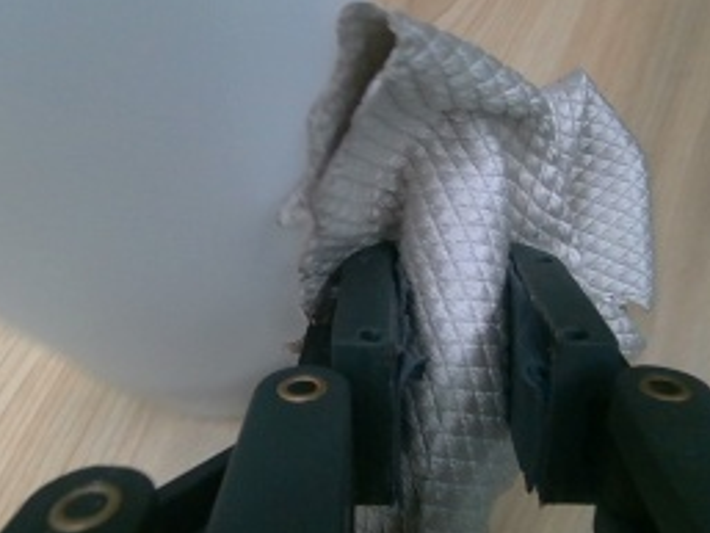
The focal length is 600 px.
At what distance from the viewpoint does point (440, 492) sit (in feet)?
0.28

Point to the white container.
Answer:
(51, 136)

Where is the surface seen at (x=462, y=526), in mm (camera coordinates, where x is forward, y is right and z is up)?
(87, 16, -38)

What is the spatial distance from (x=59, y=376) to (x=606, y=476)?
13.2 cm

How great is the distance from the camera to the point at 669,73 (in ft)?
0.57

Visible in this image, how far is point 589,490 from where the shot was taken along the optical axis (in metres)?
0.07

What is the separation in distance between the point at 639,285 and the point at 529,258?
0.03 meters

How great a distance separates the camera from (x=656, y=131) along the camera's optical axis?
0.17 metres

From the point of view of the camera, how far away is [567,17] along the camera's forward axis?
0.19m

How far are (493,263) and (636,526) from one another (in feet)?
0.13

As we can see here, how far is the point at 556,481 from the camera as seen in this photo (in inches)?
2.98

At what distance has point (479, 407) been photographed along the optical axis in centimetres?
8.7

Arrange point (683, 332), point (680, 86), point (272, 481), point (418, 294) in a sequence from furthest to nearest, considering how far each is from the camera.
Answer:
point (680, 86) > point (683, 332) > point (418, 294) > point (272, 481)

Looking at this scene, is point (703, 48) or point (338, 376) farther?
point (703, 48)

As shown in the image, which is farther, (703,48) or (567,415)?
(703,48)

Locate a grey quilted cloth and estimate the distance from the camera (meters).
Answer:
[479,164], 0.092 meters

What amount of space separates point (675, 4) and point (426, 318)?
0.534 ft

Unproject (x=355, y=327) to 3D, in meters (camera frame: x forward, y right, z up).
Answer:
(0.079, 0.000, -0.008)

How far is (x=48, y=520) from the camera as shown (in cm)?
5.6
